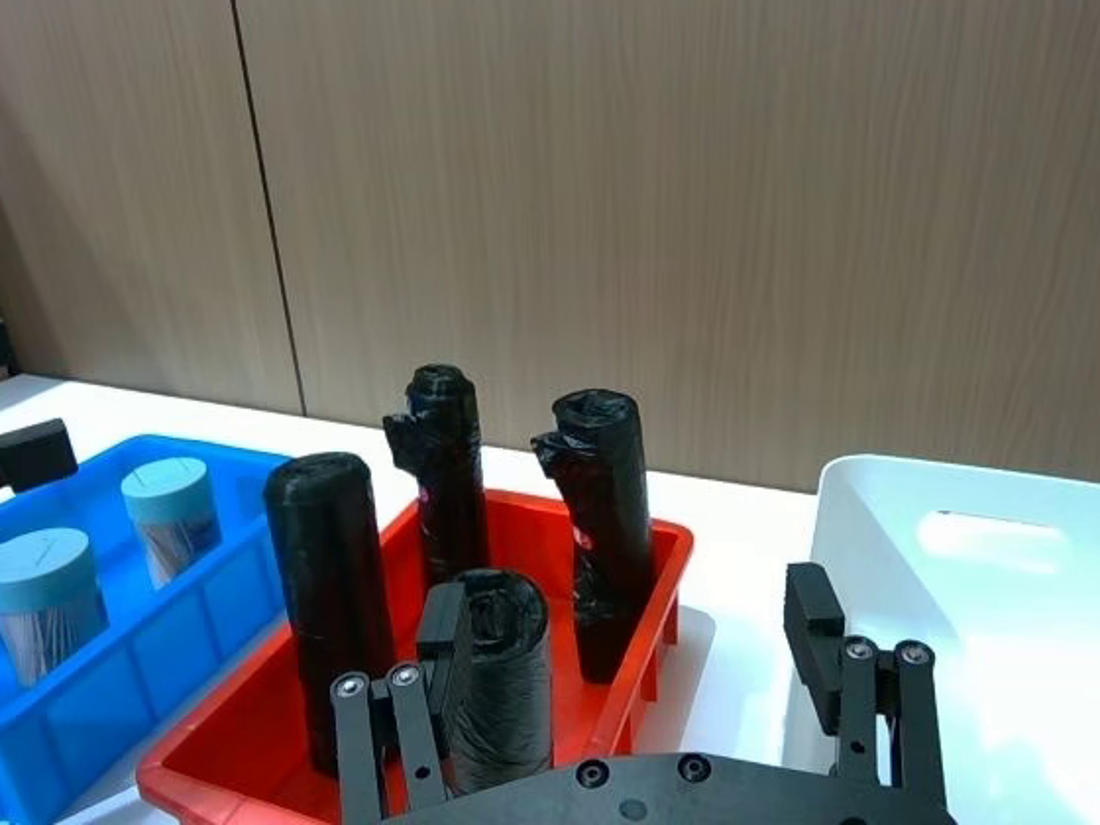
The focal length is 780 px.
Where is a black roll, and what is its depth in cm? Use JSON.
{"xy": [323, 521], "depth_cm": 32.8}
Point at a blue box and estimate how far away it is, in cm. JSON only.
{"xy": [55, 735], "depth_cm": 34.9}
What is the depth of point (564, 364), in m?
0.65
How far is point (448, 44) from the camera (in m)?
0.58
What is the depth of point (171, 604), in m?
0.40
